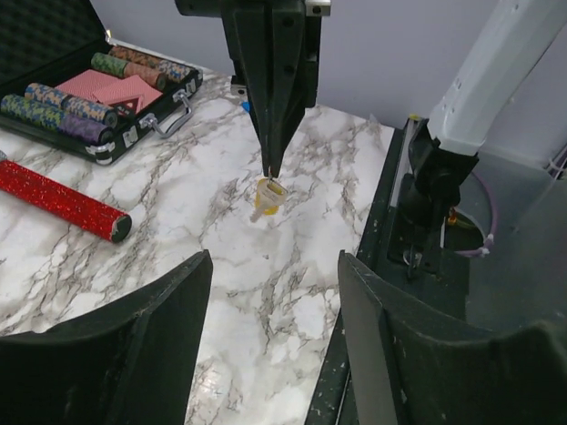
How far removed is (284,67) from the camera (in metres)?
0.264

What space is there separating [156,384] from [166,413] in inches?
0.48

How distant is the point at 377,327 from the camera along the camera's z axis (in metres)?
0.081

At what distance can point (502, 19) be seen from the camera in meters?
0.336

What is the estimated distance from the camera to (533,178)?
0.660 m

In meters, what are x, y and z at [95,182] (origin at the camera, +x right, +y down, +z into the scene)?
(-0.269, -0.043, 0.510)

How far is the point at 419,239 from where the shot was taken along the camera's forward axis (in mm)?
507

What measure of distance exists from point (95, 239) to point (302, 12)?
1.182 ft

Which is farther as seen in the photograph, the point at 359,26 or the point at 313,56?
the point at 359,26

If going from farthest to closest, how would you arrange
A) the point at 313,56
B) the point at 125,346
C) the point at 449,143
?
the point at 449,143 > the point at 313,56 > the point at 125,346

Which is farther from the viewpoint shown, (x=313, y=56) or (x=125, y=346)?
(x=313, y=56)

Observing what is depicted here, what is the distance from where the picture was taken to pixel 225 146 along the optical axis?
1.997 feet

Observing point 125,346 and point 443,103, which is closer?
point 125,346

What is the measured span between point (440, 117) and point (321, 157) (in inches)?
9.16

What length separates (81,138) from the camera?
522 mm

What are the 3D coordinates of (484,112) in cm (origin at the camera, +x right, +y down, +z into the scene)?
(22.0, -11.0, 38.5)

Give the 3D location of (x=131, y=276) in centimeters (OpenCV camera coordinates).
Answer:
(-17.7, 7.4, 41.5)

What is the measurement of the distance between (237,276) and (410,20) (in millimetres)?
550

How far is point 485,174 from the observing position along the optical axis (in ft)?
2.127

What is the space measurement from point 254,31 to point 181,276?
0.201 m

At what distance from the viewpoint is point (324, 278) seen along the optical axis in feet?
1.472

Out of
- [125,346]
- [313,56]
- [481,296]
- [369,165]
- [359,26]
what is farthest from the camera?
[359,26]

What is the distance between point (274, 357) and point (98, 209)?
0.269 meters
